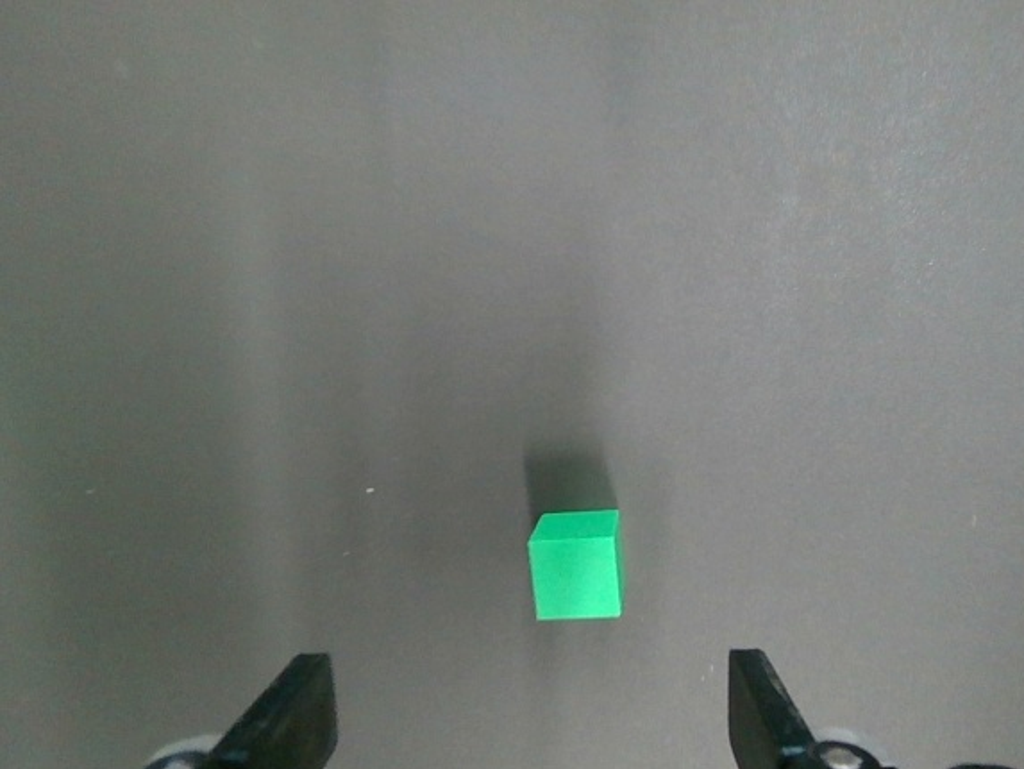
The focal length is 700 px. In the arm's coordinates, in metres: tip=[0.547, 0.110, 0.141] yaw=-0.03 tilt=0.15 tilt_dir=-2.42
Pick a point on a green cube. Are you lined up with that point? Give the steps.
Green cube: at (574, 546)
Going straight down, the gripper lands at: (584, 535)
Gap right in the picture ≈ -0.003 m
Gap up in the picture ≈ -0.004 m
Picture right, in the arm's axes = (cos(yaw), sin(yaw)) = (cos(-0.03), sin(-0.03)) = (1.000, -0.030)
Picture up, in the arm's axes = (-sin(yaw), cos(yaw)) = (0.030, 1.000)
Move = gap right · picture right + gap up · picture up = -0.003 · (1.000, -0.030) + (-0.004) · (0.030, 1.000) = (-0.003, -0.004) m
New position = tip + move = (0.547, 0.110) + (-0.003, -0.004) = (0.544, 0.106) m
Distance to move = √((-0.003)² + (-0.004)²) = 0.005 m
Lined up (within 0.02 m)? 0.005 < 0.02, so yes
